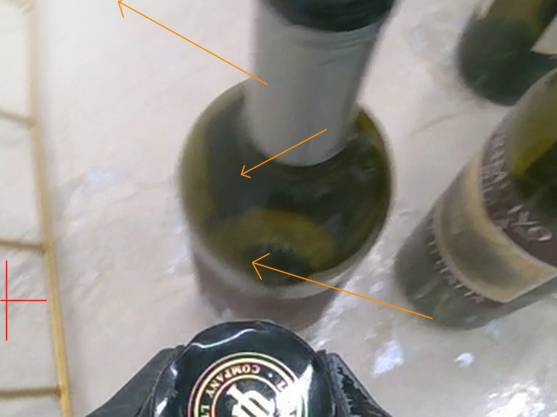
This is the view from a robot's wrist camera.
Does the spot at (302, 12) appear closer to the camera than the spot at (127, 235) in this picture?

yes

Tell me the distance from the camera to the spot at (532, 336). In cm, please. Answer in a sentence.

The camera is separated from the spot at (532, 336) by 38.6 cm.

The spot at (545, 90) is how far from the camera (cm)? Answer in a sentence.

Looking through the camera, the spot at (545, 90) is about 22.8 cm away.

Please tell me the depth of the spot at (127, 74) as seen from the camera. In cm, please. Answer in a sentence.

The picture puts the spot at (127, 74) at a depth of 43.4 cm.

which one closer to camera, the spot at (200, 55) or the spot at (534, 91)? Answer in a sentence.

In the comparison between the spot at (200, 55) and the spot at (534, 91), the closer to the camera is the spot at (534, 91).

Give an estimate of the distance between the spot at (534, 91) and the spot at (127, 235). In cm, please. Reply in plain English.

Straight-line distance, the spot at (534, 91) to the spot at (127, 235): 25.3 cm.

